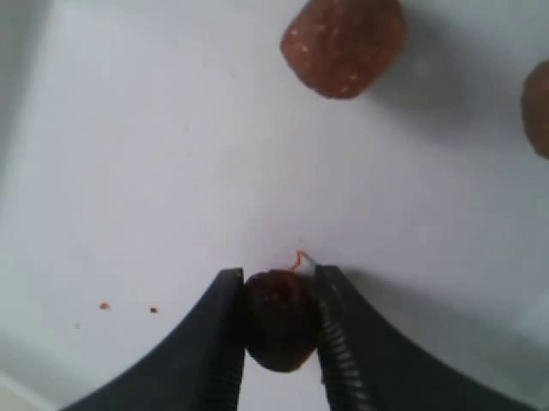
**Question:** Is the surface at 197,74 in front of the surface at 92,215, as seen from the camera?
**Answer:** yes

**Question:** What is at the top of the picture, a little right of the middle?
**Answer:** It is a rounded, reddish-brown object that looks like a piece of fruit.

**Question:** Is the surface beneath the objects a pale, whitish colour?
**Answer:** Yes, it is.

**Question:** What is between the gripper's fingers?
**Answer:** A small, dark red, rounded object

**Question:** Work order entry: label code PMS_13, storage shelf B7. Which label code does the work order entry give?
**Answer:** PMS_13

